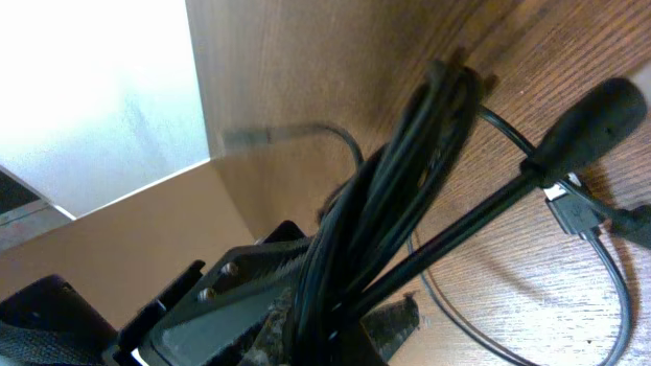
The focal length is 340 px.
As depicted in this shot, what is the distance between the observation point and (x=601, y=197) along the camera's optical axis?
0.137 metres

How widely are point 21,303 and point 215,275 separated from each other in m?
0.105

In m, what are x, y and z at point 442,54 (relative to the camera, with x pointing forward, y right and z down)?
(0.172, 0.059, -0.065)

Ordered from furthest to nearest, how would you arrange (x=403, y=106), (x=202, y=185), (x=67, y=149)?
(x=202, y=185) > (x=67, y=149) > (x=403, y=106)

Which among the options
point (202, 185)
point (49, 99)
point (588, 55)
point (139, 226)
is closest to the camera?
point (588, 55)

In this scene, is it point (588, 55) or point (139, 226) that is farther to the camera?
point (139, 226)

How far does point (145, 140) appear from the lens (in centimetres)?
72.3

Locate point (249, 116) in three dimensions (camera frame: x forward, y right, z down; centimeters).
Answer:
(48.3, -10.9, -9.5)

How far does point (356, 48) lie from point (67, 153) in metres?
0.651

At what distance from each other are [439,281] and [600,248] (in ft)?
0.411

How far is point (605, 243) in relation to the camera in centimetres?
14.3

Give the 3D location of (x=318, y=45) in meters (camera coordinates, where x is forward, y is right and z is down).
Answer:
(0.263, -0.006, -0.107)

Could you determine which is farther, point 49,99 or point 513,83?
point 49,99

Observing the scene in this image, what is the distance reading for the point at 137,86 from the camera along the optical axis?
58.8 centimetres

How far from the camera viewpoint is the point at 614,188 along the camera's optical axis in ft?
0.431

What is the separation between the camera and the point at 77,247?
782mm

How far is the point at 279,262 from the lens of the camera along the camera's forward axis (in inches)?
5.99

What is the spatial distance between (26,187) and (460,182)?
78.9 centimetres

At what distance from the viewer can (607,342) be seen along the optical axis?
16.2 centimetres

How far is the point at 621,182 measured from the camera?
0.423 feet

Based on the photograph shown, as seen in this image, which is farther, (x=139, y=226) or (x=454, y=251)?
(x=139, y=226)

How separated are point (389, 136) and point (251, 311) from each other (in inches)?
6.08

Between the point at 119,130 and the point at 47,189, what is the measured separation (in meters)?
0.204
